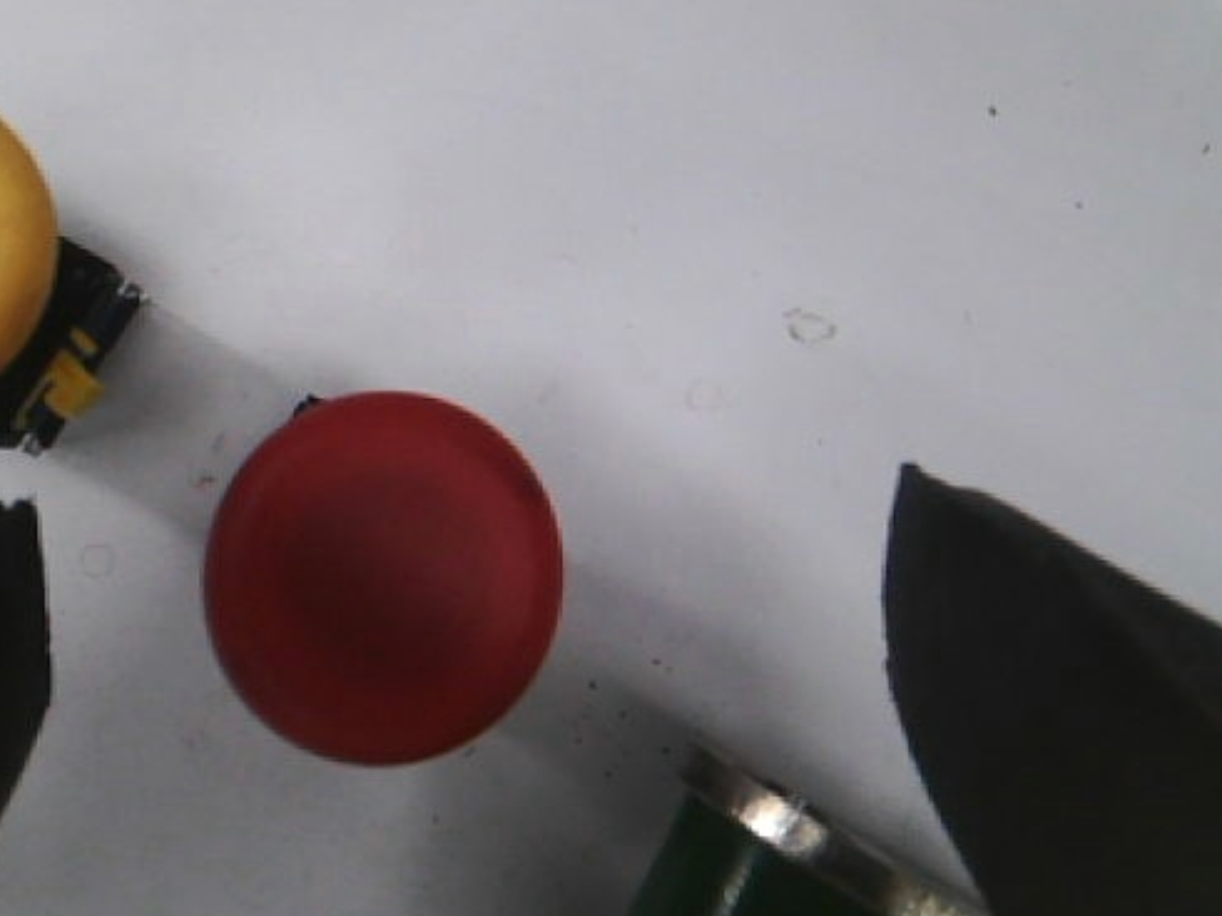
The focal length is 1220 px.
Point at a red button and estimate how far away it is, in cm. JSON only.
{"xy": [382, 573], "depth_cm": 12.9}
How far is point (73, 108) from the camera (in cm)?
20.7
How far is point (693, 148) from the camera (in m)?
0.22
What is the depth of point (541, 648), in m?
0.13
